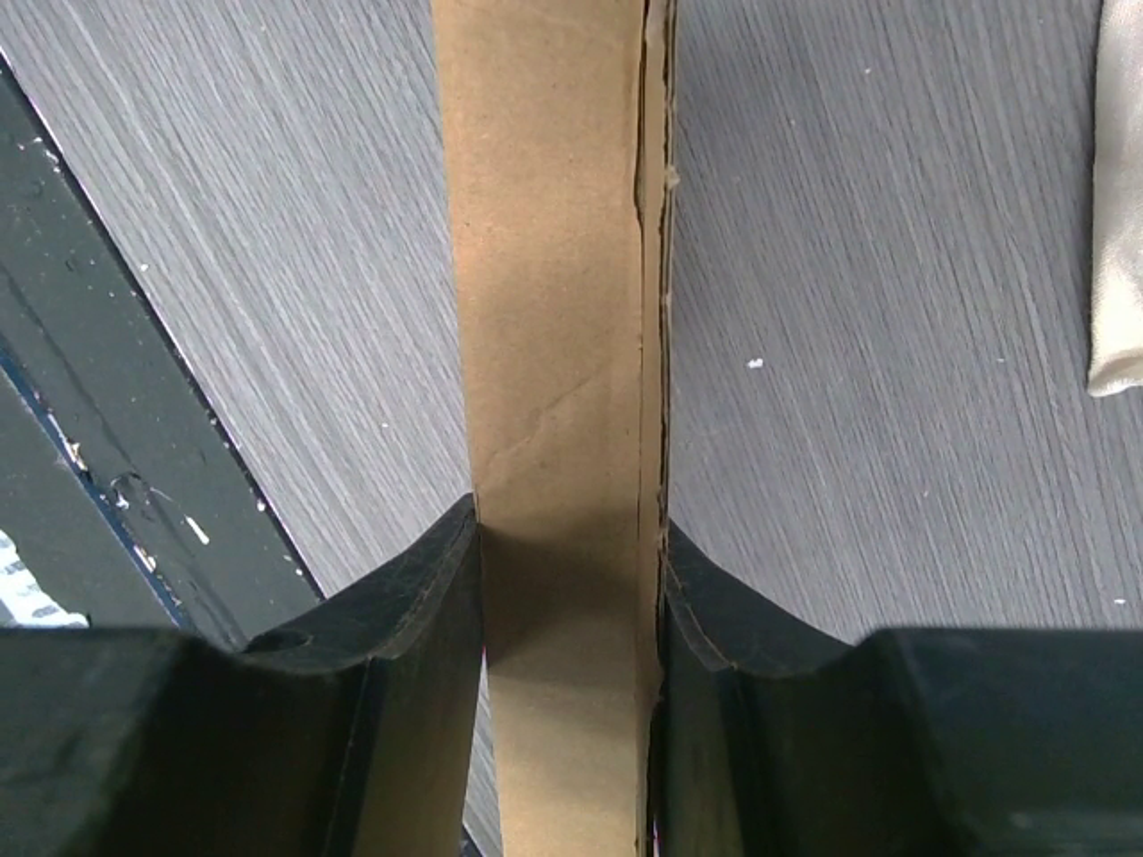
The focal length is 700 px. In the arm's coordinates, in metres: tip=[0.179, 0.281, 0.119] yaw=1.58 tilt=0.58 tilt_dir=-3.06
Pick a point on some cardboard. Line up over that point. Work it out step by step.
Cardboard: pixel (554, 84)
Spot straight below the gripper: (561, 512)
Offset right in the image: about 0.002 m
Offset up in the image: about 0.078 m
Image right, in the arm's axes = (cos(yaw), sin(yaw)) = (cos(1.58), sin(1.58)) = (-0.009, 1.000)
Image up, in the arm's axes = (-sin(yaw), cos(yaw)) = (-1.000, -0.009)
Move = offset right * image right + offset up * image up = 0.002 * (-0.009, 1.000) + 0.078 * (-1.000, -0.009) = (-0.078, 0.001) m
Goal = tip + move = (0.179, 0.281) + (-0.078, 0.001) = (0.101, 0.282) m
Length of the move = sqrt((-0.078)^2 + 0.001^2) = 0.078 m
Lined up before moving (within 0.02 m)? 0.078 >= 0.02, so no
